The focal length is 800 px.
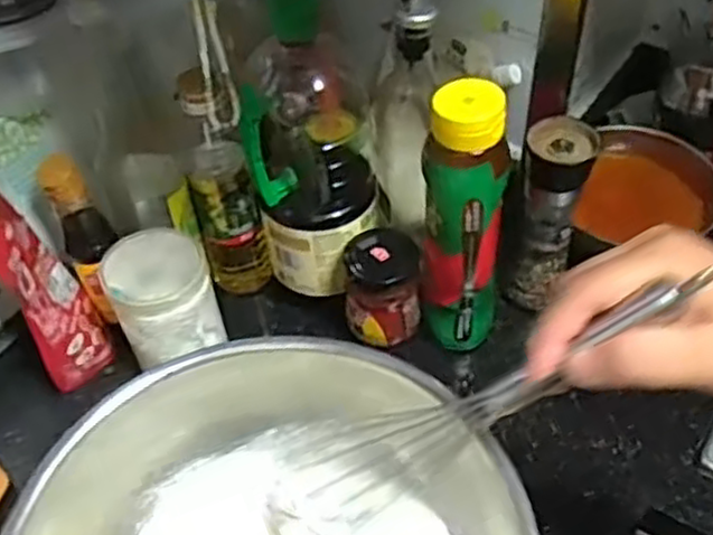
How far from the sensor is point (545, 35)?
65.1cm

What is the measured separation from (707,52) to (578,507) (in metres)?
0.489

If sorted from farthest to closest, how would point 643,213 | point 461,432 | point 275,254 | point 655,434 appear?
point 643,213 → point 275,254 → point 655,434 → point 461,432

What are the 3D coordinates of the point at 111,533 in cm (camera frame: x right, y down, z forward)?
(-14.1, 15.4, 45.4)

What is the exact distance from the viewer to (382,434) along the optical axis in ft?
1.610

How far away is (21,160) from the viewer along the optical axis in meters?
0.681

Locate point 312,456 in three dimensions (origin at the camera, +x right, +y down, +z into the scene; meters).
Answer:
(-0.027, 0.122, 0.502)

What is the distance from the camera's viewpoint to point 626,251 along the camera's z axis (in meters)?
0.338

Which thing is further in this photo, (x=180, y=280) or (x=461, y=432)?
(x=180, y=280)

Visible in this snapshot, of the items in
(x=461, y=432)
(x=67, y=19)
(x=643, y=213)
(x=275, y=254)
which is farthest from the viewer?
(x=643, y=213)

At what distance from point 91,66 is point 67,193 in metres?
0.100

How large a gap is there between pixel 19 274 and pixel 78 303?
3.34 inches

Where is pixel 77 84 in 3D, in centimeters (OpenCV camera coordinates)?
(-21.5, -13.9, 65.1)

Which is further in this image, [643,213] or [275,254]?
[643,213]

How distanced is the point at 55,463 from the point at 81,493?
2.7 cm

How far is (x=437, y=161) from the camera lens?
60.7 cm

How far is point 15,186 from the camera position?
685mm

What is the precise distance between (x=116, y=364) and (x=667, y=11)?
72.4 cm

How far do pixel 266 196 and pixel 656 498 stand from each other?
40.8cm

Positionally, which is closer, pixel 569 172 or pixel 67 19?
pixel 67 19

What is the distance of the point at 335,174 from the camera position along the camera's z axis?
684 millimetres

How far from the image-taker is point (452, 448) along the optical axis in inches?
17.99

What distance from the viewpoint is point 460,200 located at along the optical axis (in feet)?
1.991
